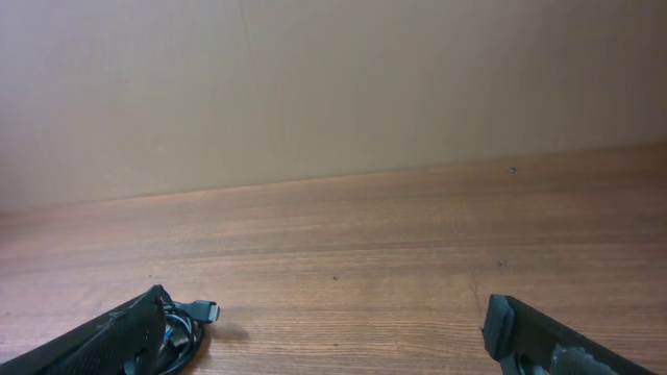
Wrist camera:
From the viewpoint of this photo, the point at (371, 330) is 31.2 cm away.
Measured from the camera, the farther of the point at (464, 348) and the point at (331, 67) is the point at (331, 67).
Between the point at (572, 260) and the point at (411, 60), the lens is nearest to the point at (572, 260).
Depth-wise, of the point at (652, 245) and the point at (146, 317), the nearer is the point at (146, 317).
